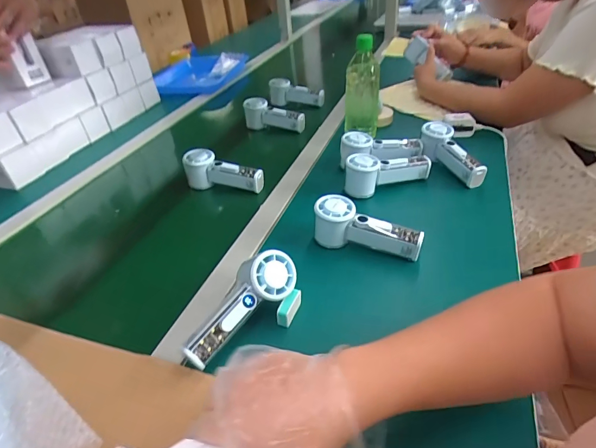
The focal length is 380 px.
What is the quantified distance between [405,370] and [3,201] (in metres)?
0.827

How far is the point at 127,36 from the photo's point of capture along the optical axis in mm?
970

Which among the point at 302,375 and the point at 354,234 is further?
the point at 354,234

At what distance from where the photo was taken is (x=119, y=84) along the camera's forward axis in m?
0.982

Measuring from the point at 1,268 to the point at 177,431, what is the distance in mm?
1136

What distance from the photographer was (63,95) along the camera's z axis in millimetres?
852

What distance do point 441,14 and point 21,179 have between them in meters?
2.072

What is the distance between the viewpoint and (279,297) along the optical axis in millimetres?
431

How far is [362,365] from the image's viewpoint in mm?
290

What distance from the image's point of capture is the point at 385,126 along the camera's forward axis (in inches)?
34.67

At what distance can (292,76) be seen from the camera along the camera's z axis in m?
1.566

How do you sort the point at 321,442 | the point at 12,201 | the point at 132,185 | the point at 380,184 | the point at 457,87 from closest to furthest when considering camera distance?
the point at 321,442 < the point at 380,184 < the point at 12,201 < the point at 457,87 < the point at 132,185

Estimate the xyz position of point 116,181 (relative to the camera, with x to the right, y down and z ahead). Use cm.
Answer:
(-49.7, -11.6, 103.7)

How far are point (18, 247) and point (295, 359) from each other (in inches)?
47.79

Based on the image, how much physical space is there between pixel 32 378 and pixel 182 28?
6.915 feet

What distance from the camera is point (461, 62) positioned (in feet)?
3.468

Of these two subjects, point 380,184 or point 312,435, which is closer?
point 312,435

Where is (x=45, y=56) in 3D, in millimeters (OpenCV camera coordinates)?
(-587, -387, 876)

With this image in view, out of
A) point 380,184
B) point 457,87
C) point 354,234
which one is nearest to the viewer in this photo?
point 354,234

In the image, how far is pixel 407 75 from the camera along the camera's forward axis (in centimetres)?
123.5

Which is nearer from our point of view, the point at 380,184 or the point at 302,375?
the point at 302,375

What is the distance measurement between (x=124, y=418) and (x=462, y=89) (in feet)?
3.170

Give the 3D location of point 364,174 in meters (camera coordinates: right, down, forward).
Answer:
(0.107, -0.079, 0.610)
